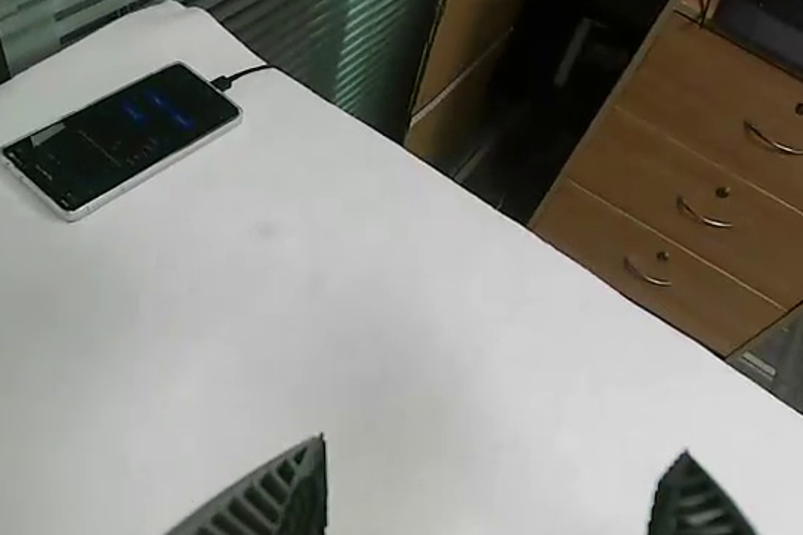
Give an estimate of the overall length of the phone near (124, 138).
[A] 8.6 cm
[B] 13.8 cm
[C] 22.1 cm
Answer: [B] 13.8 cm
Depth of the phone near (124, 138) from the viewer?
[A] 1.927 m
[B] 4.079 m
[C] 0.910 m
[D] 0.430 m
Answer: [D] 0.430 m
